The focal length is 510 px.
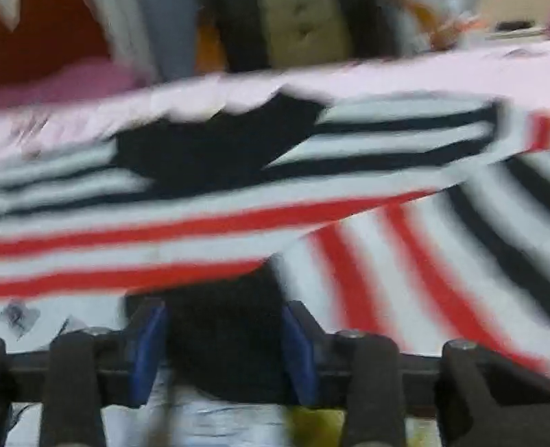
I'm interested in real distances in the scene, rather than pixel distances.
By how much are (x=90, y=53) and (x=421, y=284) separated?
167.6 centimetres

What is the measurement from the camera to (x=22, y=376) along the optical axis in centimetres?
8.4

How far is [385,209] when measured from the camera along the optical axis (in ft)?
0.950

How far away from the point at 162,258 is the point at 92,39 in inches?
61.40

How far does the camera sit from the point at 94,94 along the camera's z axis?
1.461 metres

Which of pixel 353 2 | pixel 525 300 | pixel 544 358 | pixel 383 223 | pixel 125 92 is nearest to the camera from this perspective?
pixel 544 358

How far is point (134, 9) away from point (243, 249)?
1537 mm

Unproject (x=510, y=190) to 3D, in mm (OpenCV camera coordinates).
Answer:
(143, -18, 285)

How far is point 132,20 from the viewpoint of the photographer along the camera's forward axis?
1.583m

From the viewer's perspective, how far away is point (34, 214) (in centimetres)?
35.5

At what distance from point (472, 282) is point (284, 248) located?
0.341 ft

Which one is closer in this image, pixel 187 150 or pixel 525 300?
pixel 525 300

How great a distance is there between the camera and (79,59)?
1.638 metres

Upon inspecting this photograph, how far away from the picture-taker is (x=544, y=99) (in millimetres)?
364

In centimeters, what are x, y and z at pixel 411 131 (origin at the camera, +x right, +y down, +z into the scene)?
(10.1, -6.6, 36.2)

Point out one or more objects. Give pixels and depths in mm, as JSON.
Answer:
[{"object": "shirt", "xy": [169, 233], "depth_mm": 316}]

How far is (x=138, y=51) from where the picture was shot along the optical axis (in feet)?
5.401

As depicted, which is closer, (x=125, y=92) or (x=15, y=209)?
(x=15, y=209)
